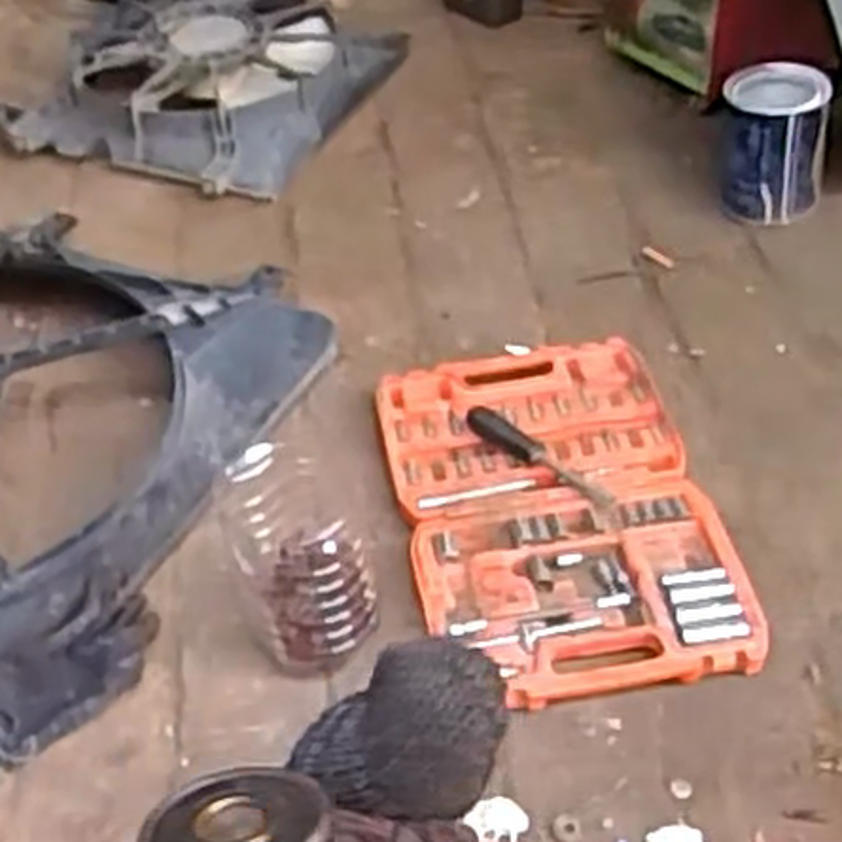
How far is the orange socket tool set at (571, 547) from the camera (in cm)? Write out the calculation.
Edge pixels: (529, 347), (603, 698)
Physical span ≈ 30.1 cm
Span in the image = sqrt((603 - 529)^2 + (698 - 347)^2) = 359 px
Focal length ≈ 1280 px
Distance from the camera = focal length * physical span / span in the image = 1280 * 30.1 / 359 = 107.3 cm
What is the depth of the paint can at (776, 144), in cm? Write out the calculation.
Edge pixels: (782, 61), (761, 226)
Physical span ≈ 17.5 cm
Span in the image = sqrt((782 - 761)^2 + (226 - 61)^2) = 166 px
Distance from the camera = focal length * physical span / span in the image = 1280 * 17.5 / 166 = 134.9 cm
